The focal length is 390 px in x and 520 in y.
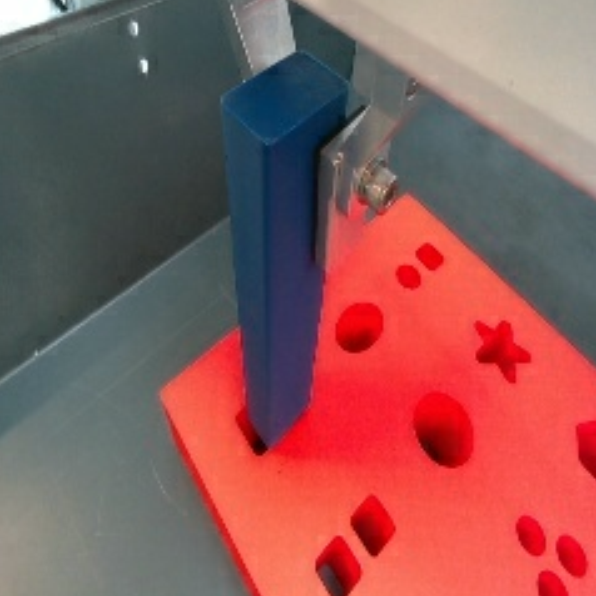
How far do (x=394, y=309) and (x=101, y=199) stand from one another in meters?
0.222

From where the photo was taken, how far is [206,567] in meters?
0.231

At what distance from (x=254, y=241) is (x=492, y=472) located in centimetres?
17.7

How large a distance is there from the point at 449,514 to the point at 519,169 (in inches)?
9.38

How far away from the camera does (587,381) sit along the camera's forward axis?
9.96 inches

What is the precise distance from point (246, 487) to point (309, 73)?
15.8 cm

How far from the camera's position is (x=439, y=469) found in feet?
0.717

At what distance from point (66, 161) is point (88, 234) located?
0.140ft

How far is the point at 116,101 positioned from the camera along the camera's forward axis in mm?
273

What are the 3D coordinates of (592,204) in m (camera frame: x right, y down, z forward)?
(0.231, -0.055, 0.308)

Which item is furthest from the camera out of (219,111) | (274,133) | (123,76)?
(219,111)

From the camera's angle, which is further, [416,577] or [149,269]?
[149,269]

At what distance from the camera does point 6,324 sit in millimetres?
268

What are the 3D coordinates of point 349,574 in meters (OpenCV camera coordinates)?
(0.027, 0.111, 0.208)

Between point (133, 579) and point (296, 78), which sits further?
point (133, 579)

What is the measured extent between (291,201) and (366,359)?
0.483ft

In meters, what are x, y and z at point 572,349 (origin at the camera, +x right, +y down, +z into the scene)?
(0.185, 0.026, 0.264)

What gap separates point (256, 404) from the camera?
197 millimetres

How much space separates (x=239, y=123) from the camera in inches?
4.17

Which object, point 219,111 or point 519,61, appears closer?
point 519,61

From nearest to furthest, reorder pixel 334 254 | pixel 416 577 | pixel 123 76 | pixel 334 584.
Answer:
pixel 334 254 < pixel 416 577 < pixel 334 584 < pixel 123 76

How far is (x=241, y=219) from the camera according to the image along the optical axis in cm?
12.6

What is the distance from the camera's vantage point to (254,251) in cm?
13.0
